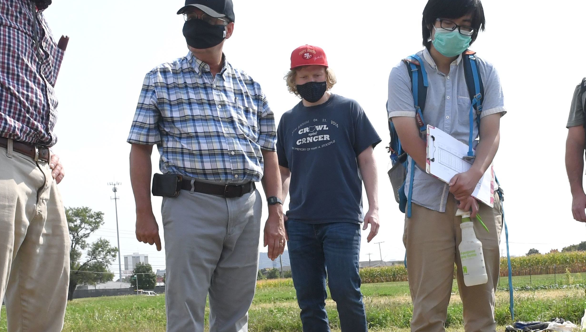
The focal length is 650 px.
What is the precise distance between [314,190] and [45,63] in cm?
220

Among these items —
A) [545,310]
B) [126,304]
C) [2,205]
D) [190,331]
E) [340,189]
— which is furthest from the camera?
[126,304]

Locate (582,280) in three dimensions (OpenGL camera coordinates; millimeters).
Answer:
(12550, -4980, -27933)

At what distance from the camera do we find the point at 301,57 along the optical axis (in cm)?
497

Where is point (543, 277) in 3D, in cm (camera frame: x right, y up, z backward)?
(1468, -652, -3775)

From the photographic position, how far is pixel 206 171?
140 inches

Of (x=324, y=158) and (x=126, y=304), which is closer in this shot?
(x=324, y=158)

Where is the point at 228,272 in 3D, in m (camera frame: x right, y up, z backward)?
(-0.36, -0.60, -3.66)

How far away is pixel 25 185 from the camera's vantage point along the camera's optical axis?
2911 millimetres

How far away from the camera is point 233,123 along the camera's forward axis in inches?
147

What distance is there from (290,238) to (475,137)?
1.79 metres

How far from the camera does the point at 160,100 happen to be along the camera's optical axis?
364 centimetres

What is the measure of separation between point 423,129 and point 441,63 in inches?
17.5

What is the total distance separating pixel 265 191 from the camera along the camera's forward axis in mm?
4092

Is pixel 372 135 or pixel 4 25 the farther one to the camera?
pixel 372 135

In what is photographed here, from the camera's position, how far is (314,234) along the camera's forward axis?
15.8 feet

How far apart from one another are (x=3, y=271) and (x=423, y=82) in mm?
2358

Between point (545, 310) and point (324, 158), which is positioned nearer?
point (324, 158)

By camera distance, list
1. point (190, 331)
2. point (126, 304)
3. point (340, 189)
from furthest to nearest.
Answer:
1. point (126, 304)
2. point (340, 189)
3. point (190, 331)

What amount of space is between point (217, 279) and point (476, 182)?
1528mm

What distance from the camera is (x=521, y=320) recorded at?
27.3ft

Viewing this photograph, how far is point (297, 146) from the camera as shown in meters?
5.01

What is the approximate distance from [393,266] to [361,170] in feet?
180
